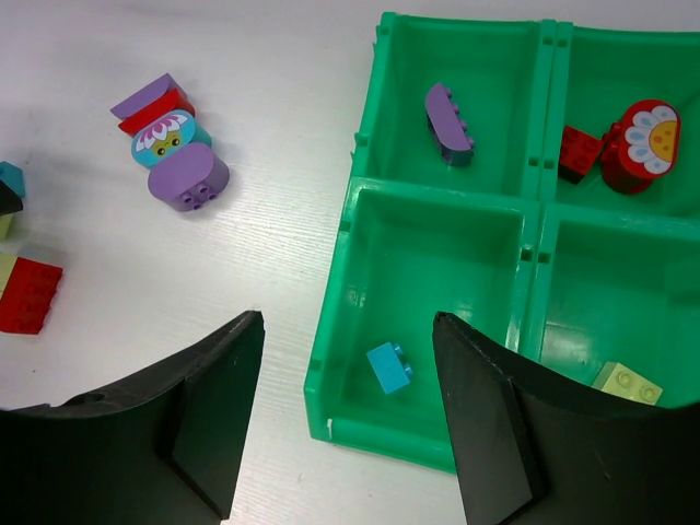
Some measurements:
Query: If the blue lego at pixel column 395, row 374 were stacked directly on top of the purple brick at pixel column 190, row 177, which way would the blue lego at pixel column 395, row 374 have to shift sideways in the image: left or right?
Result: left
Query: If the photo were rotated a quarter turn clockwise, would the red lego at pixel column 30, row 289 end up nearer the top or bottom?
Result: top
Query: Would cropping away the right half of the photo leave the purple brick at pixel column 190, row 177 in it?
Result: yes
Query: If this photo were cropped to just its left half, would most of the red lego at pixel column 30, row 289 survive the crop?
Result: yes
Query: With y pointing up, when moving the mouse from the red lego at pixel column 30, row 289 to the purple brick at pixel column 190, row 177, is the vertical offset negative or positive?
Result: positive
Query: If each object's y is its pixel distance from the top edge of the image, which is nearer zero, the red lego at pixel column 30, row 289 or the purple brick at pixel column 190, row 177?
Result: the purple brick
